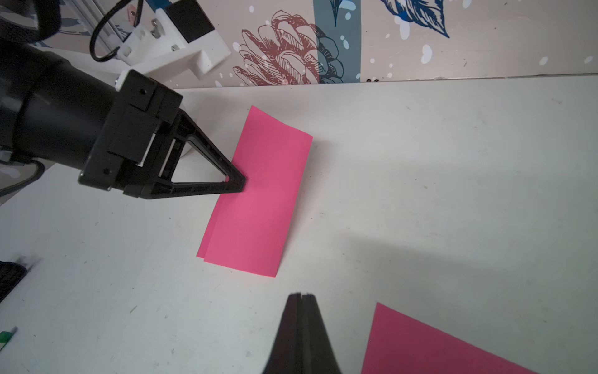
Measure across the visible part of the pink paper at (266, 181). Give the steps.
Real size: about 14.0 cm
Edge pixels: (235, 268), (287, 126)
Size in pixels = sqrt((287 - 235)^2 + (268 - 126)^2) = 151 px
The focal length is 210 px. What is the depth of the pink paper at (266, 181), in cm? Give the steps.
Distance = focal length * real size / size in pixels = 210 * 14.0 / 151 = 19.5 cm
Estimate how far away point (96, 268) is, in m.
0.26
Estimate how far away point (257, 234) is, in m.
0.20
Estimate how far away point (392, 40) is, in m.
0.38
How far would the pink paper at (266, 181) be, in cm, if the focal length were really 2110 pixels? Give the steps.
Distance = focal length * real size / size in pixels = 2110 * 14.0 / 151 = 195.6 cm
